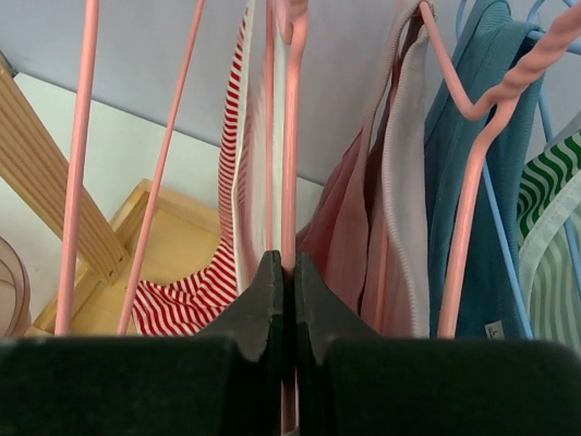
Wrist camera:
Query: Length of the straight line joining the spot at pixel (309, 178) and the spot at pixel (505, 5) (cm)? Roughly is fine.
Result: around 45 centimeters
Query: Length of the straight line joining the spot at pixel (319, 285) and the spot at pixel (182, 17) (cm)? Roughly is fine.
Result: around 45 centimeters
Query: Length of the straight line joining the spot at pixel (7, 36) and the spot at pixel (80, 254) (cm)? Roughly is fine.
Result: around 42 centimeters
Query: Can you tell how far the spot at pixel (505, 5) is from the camera (cm)? Roughly is fine.
Result: around 22 centimeters
Query: Determine whether the spot at pixel (319, 285) or the spot at pixel (182, 17) is closer to the camera.
Result: the spot at pixel (319, 285)
Query: Between the spot at pixel (406, 172) and the spot at pixel (7, 36), what's closest to the camera?
Result: the spot at pixel (406, 172)
